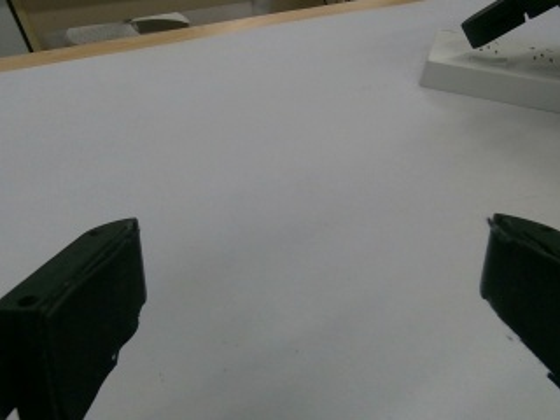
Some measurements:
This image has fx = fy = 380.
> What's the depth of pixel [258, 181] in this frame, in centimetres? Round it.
Approx. 24cm.
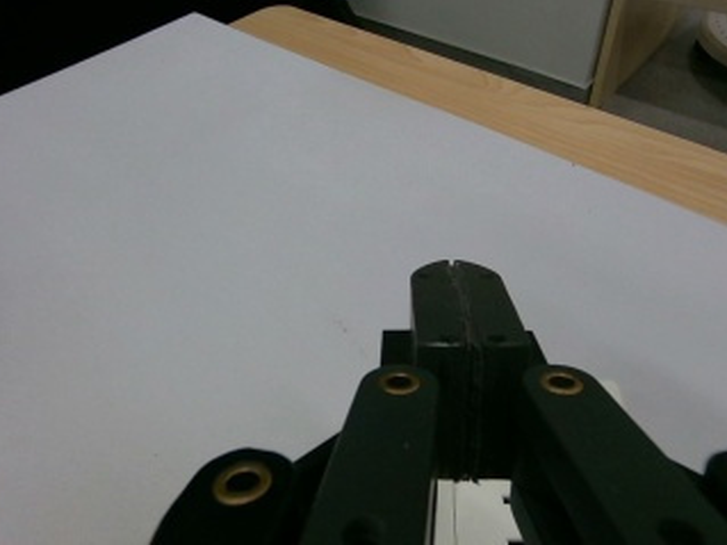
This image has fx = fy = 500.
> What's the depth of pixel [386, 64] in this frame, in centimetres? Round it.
Approx. 43cm.
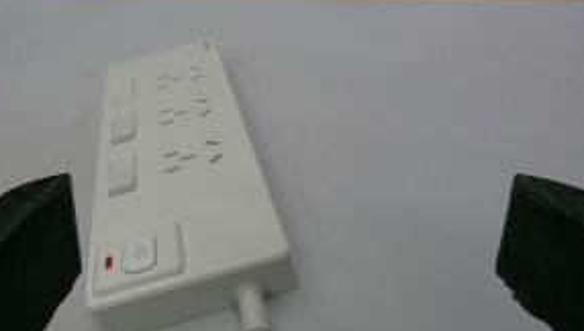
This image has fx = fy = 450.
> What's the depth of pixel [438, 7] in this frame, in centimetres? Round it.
Approx. 38cm.
